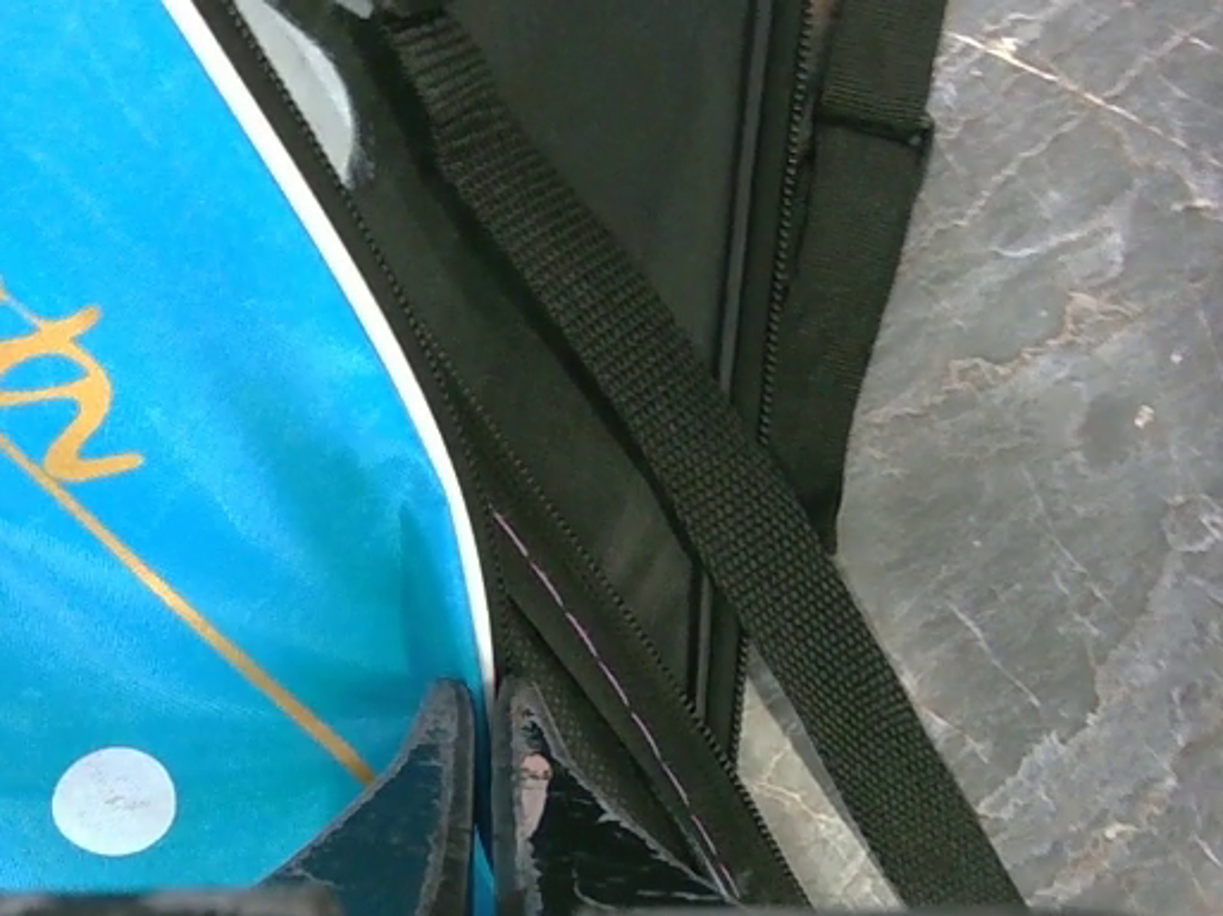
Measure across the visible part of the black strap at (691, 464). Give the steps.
True size ≈ 1.7 cm
Endpoints: (658, 486), (744, 431)
Size in pixels = sqrt((744 - 658)^2 + (486 - 431)^2) = 102 px
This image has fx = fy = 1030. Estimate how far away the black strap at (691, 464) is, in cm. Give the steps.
Distance from the camera = focal length * true size / size in pixels = 1030 * 1.7 / 102 = 17.2 cm
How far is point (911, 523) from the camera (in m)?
0.185
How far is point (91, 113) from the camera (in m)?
0.134
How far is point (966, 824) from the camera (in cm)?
19.2
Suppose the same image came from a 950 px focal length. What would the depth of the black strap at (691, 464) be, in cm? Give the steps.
Distance from the camera = focal length * true size / size in pixels = 950 * 1.7 / 102 = 15.8 cm
